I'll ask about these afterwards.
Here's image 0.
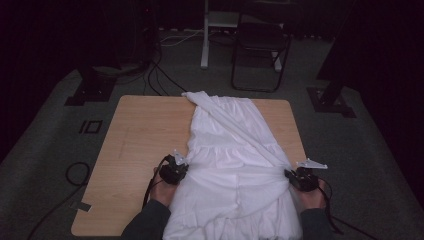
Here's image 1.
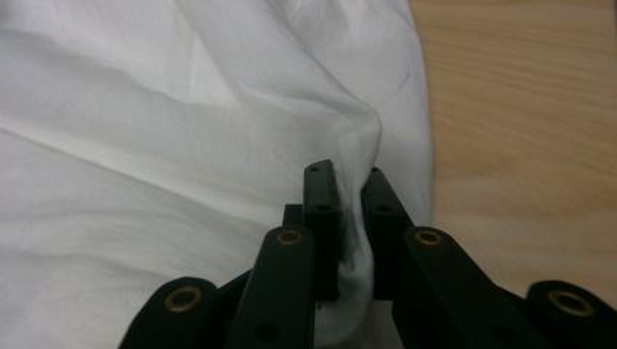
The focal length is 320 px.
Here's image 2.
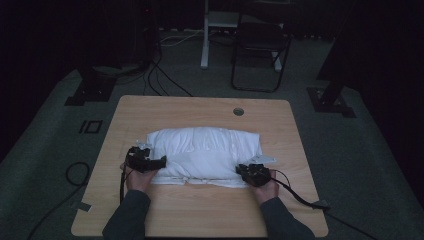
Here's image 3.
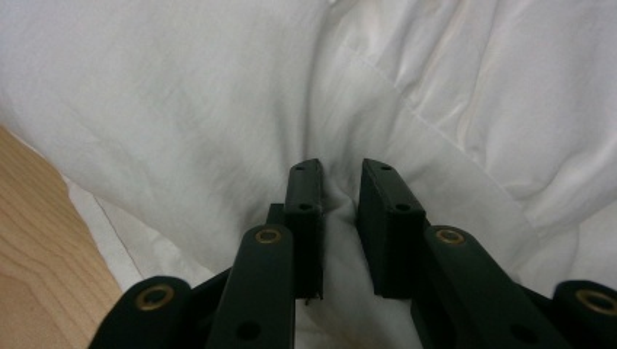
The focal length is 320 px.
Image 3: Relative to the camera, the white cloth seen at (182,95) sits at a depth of 5.7 in.
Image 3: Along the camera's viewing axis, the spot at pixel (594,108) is 5.3 in out.
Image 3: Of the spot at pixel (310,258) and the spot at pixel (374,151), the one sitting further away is the spot at pixel (374,151).
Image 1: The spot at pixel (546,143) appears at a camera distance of 4.9 in.
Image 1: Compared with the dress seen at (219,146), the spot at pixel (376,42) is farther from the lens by 1.1 in.
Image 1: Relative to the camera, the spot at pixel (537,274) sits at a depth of 4.1 in.
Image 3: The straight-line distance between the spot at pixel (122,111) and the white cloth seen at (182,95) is 1.2 in.
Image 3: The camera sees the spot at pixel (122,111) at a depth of 5.9 in.
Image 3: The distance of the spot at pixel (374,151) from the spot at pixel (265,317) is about 4.1 in.
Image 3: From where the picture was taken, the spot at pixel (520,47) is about 5.6 in away.
